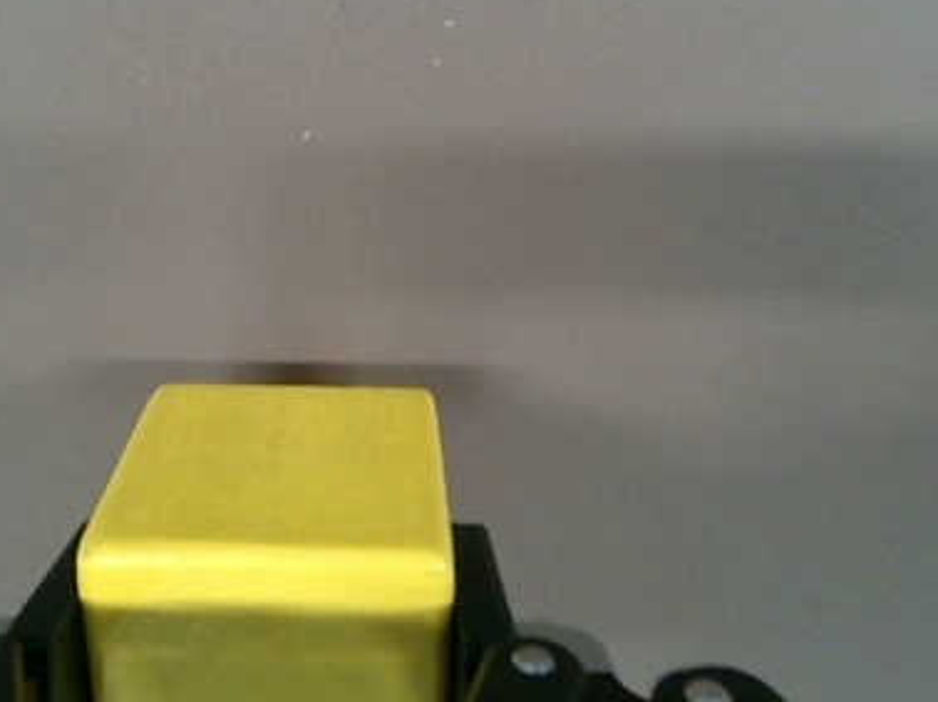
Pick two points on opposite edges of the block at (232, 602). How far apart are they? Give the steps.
True size ≈ 4.9 cm
Endpoints: (83, 602), (452, 602)
Apparent size = 452 - 83 = 369 px
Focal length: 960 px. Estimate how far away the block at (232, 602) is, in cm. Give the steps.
Distance = focal length * true size / apparent size = 960 * 4.9 / 369 = 12.7 cm
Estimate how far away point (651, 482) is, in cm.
20.0
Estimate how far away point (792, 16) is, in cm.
17.7
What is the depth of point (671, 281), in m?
0.190
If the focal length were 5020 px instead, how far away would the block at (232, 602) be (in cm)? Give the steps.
Distance = focal length * true size / apparent size = 5020 * 4.9 / 369 = 66.7 cm
